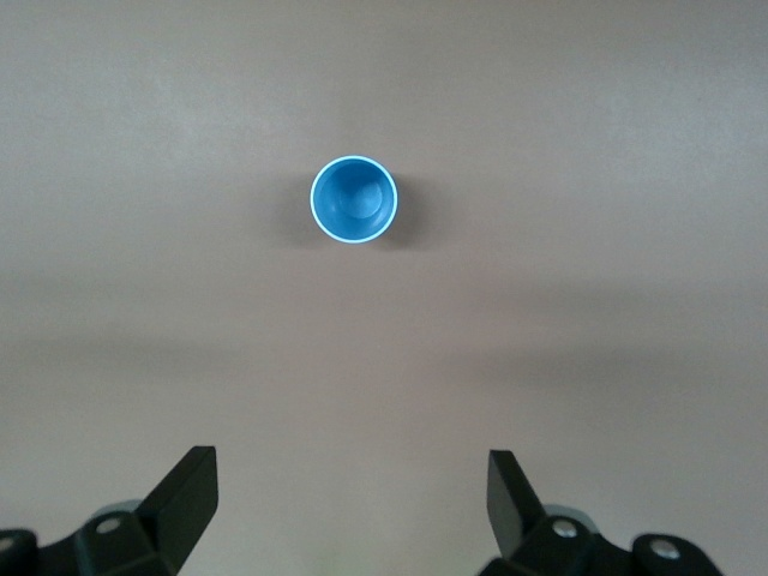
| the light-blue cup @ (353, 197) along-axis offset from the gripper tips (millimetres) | 363 |
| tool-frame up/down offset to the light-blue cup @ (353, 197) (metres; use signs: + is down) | -0.12 |
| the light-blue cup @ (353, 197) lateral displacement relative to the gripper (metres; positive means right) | -0.02 |
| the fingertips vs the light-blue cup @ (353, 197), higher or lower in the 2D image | lower |
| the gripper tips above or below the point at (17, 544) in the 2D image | above |
